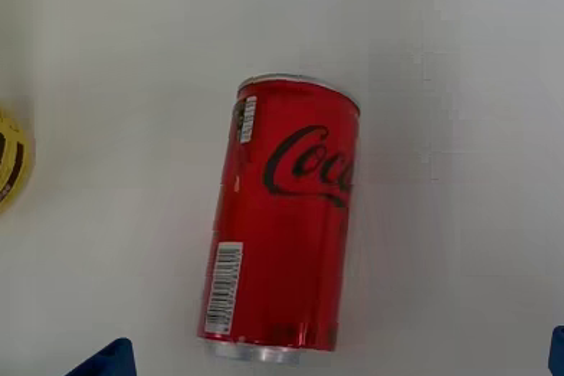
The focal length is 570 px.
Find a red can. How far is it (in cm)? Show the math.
Location: (276, 257)
Edge pixels: (264, 361), (299, 78)
Apparent size = √((299 - 264)² + (361 - 78)²) = 285 px
True size ≈ 10.4 cm
Depth = focal length × true size / apparent size = 570 × 10.4 / 285 = 20.8 cm
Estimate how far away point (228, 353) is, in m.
0.196
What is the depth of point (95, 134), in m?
0.277
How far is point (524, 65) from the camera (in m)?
0.263
